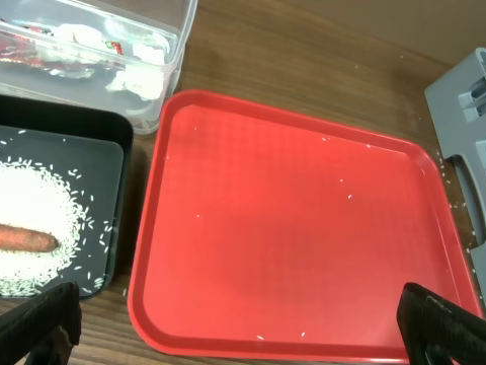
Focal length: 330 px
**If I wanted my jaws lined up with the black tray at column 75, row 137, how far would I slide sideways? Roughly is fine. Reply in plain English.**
Around 7 inches left.

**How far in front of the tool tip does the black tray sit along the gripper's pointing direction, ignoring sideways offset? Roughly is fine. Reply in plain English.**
About 10 inches, forward only.

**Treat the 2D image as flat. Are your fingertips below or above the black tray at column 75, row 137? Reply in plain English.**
The fingertips appear below the black tray at column 75, row 137 in the 2D image.

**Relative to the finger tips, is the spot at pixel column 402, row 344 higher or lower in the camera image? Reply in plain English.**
The spot at pixel column 402, row 344 is lower in the camera image.

